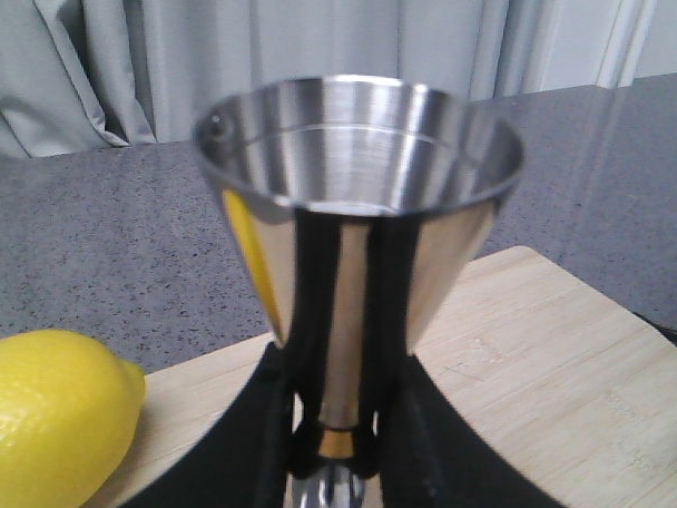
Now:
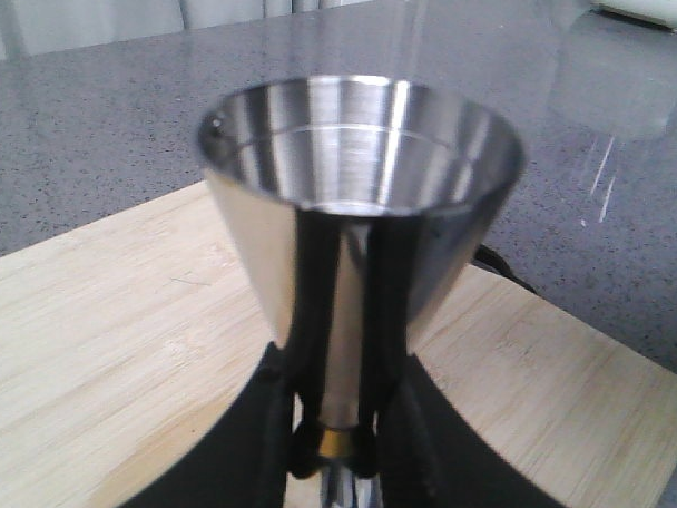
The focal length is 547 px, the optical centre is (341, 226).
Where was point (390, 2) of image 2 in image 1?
[589, 90]
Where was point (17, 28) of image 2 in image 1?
hidden
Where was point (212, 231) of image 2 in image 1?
[472, 322]
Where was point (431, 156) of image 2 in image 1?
moved
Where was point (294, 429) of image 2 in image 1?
on the gripper
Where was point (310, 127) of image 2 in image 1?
moved
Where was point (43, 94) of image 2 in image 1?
hidden
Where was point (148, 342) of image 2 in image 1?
hidden
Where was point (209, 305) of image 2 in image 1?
[487, 402]
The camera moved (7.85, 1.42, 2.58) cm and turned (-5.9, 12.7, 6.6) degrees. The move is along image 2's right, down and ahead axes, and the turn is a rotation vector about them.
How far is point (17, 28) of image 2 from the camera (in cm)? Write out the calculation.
Match in image 1: hidden, so can't triangulate
Depth ≈ 54.4 cm
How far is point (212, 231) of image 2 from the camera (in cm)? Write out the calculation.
Match in image 1: (472, 322)
Lens distortion: small
Without the rotation = (472, 322) rotated by (5.9, -12.7, -6.6) degrees = (354, 255)
Disparity in x = 354 - 212 = 142 px
Pixels from centre = 354 - 341 = 13 px
Depth = (focal length * move right - pixels from centre * move ahead) / disparity = (547 * 7.85 - 13 * 2.58) / 142 = (4293.95 - 33.54) / 142 = 4260.41 / 142 = 30.0 cm
